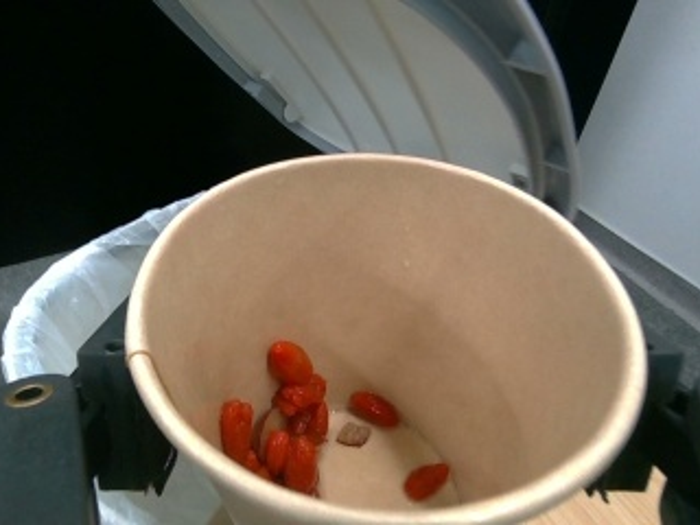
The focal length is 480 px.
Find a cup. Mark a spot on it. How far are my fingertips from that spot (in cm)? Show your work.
Where the fingertips would meet: at (351, 290), depth ≈ 11.2 cm
Cup: at (462, 285), depth ≈ 11.4 cm
Ahead = object depth - fingertip depth = 11.4 - 11.2 = 0.2 cm
Right of the fingertips ≈ 2.7 cm
Down from the fingertips ≈ -0.1 cm
Total distance = sqrt(ahead^2 + right^2 + down^2) = sqrt(0.2^2 + 2.7^2 + (-0.1)^2) = 2.7 cm
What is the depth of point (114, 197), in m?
1.115
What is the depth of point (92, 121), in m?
0.983
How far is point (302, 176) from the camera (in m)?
0.105
